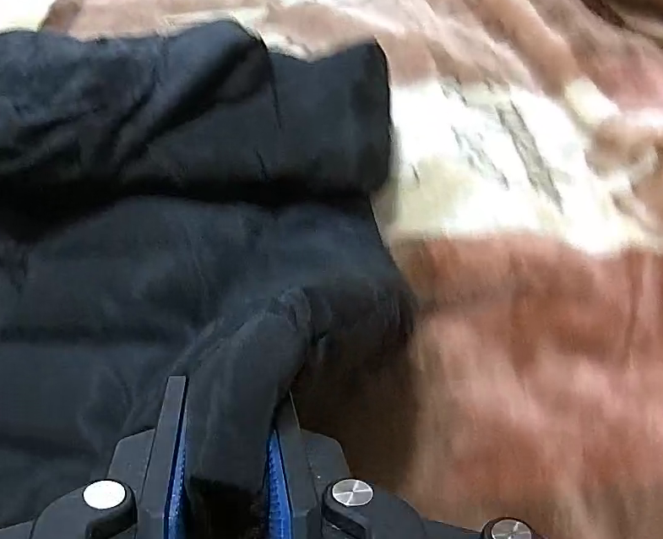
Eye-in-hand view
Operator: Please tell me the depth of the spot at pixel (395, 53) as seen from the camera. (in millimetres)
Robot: Around 538 millimetres.
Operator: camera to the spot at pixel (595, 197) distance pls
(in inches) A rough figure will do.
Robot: Looks like 17 inches.
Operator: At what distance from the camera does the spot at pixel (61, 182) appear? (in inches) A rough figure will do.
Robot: That's 11 inches.
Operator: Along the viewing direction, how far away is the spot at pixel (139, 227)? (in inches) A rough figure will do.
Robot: Maybe 11 inches.
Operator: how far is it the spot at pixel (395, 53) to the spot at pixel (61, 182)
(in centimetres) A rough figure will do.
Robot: Looks like 39 centimetres.
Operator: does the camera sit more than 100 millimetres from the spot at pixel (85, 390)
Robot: yes
